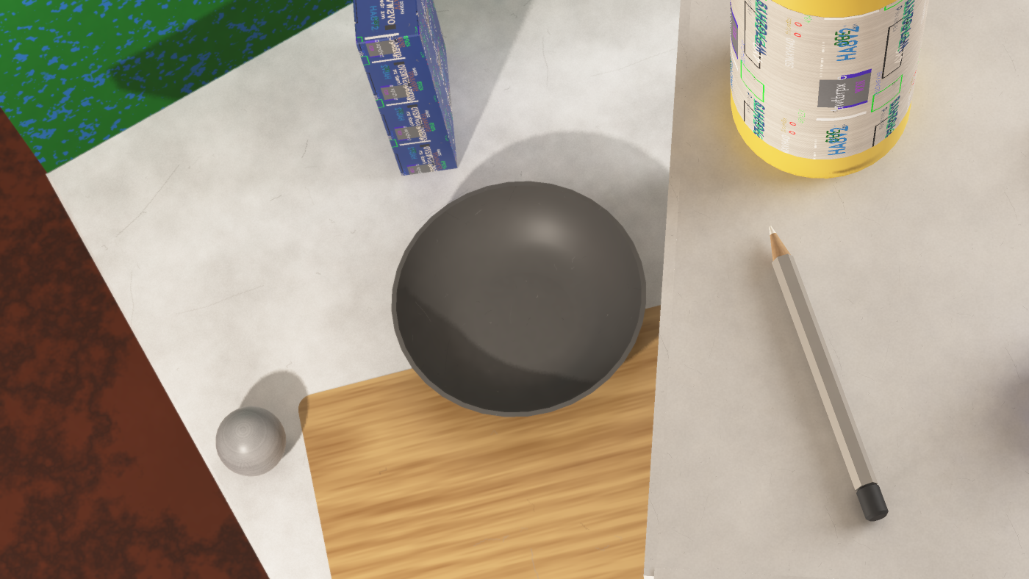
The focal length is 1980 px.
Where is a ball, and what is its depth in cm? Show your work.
Location: (251, 441)
Edges: (250, 406), (250, 476)
Size in pixels = 476 - 406 = 70 px
True size ~ 4.3 cm
Distance from the camera = focal length * true size / size in pixels = 1980 * 4.3 / 70 = 121.6 cm
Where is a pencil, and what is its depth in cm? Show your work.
Location: (827, 382)
Edges: (769, 226), (878, 519)
Size in pixels = sqrt((878 - 769)**2 + (519 - 226)**2) = 313 px
True size ~ 11.2 cm
Distance from the camera = focal length * true size / size in pixels = 1980 * 11.2 / 313 = 70.8 cm
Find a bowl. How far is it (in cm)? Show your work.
Location: (518, 299)
Edges: (392, 299), (645, 299)
Size in pixels = 645 - 392 = 253 px
True size ~ 15.8 cm
Distance from the camera = focal length * true size / size in pixels = 1980 * 15.8 / 253 = 123.7 cm
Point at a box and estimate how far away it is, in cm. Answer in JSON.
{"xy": [409, 80], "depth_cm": 120.3}
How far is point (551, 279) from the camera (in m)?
1.272
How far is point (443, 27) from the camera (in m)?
1.360
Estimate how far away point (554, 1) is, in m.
1.359
